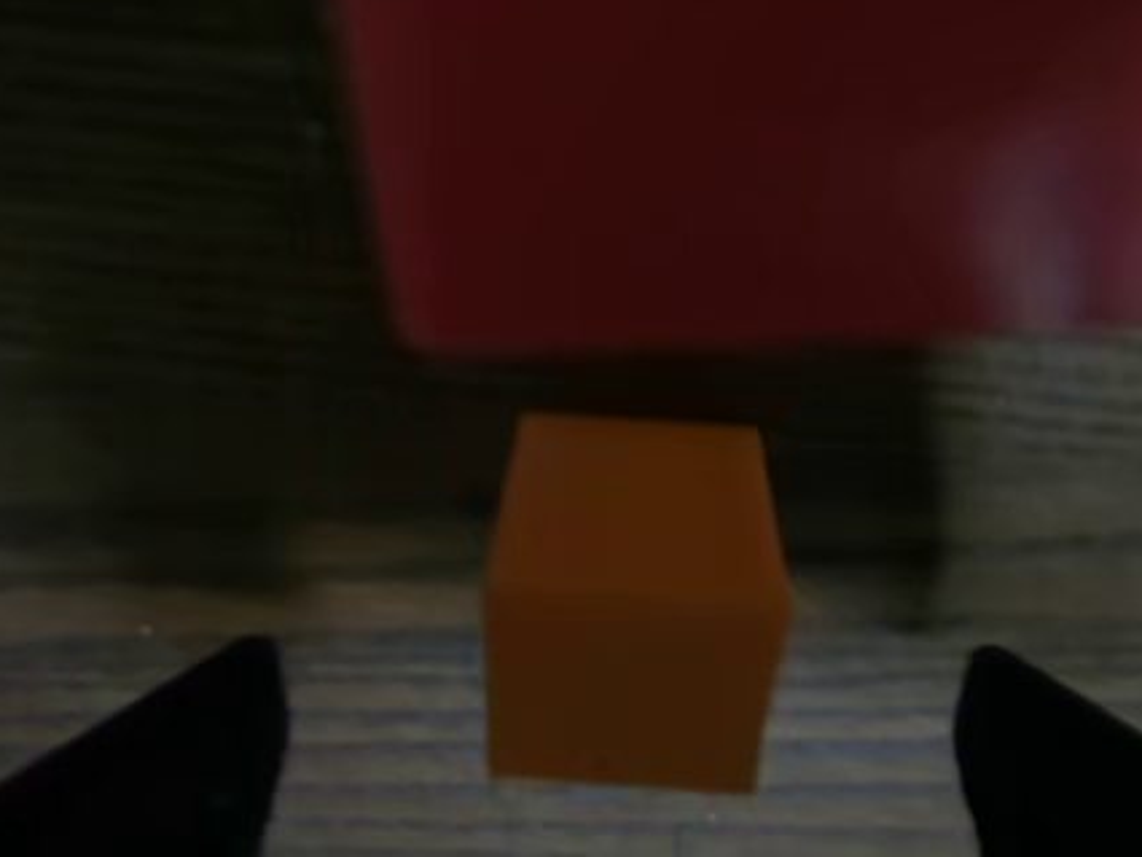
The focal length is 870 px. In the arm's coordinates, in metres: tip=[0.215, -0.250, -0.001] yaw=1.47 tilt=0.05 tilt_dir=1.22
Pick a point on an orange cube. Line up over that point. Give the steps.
Orange cube: pixel (635, 603)
Where the gripper would land: (613, 614)
Gap right in the picture ≈ 0.002 m
Gap up in the picture ≈ 0.027 m
Picture right, in the arm's axes = (cos(yaw), sin(yaw)) = (cos(1.47), sin(1.47)) = (0.101, 0.995)
Picture up, in the arm's axes = (-sin(yaw), cos(yaw)) = (-0.995, 0.101)
Move = gap right × picture right + gap up × picture up = 0.002 × (0.101, 0.995) + 0.027 × (-0.995, 0.101) = (-0.027, 0.005) m
Goal = tip + move = (0.215, -0.250) + (-0.027, 0.005) = (0.188, -0.245) m
Distance to move = √((-0.027)² + 0.005²) = 0.027 m
Lined up already (within 0.02 m)? 0.027 ≥ 0.02, so no
